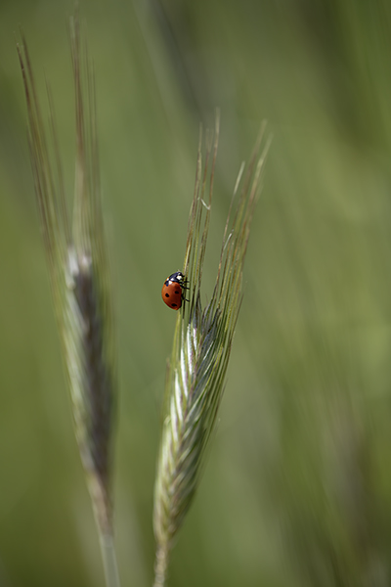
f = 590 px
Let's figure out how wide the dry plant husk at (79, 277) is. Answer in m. Close to 0.012 m.
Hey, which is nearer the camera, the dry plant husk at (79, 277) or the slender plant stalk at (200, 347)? I'd say the slender plant stalk.
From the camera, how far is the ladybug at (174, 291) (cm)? The depth is 12.0 cm.
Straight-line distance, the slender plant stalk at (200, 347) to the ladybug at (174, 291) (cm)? About 2.5 cm apart.
